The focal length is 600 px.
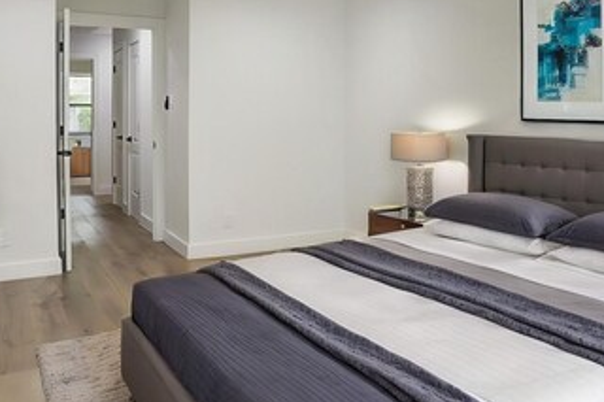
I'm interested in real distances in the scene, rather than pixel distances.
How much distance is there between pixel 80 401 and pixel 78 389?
130 millimetres

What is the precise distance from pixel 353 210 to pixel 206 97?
1.84 metres

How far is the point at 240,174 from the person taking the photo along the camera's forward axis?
582cm

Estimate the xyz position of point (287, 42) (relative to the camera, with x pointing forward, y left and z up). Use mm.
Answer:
(5817, 131, 1566)

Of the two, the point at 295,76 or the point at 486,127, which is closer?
the point at 486,127

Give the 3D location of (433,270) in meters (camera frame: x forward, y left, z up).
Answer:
(2.91, -0.64, -0.33)

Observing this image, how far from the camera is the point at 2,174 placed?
515 centimetres

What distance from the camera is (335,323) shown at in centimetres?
233

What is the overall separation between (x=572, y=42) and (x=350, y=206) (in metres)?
3.13

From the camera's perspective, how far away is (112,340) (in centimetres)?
389

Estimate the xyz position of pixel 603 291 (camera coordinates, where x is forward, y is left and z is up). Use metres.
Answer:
(2.55, -1.33, -0.40)

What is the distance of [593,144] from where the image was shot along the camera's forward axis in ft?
11.1

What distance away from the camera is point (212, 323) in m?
2.46

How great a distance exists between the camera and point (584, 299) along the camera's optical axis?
2.43 m

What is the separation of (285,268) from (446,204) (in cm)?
127

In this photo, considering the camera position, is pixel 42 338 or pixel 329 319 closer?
pixel 329 319

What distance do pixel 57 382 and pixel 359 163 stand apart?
342 centimetres

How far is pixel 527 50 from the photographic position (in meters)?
3.86

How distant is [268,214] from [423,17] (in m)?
2.41

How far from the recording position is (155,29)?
6.22 m

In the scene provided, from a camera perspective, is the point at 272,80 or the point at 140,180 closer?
the point at 272,80

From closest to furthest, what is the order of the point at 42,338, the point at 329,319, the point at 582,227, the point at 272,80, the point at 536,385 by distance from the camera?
the point at 536,385, the point at 329,319, the point at 582,227, the point at 42,338, the point at 272,80

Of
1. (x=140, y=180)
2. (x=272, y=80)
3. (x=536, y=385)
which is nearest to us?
(x=536, y=385)
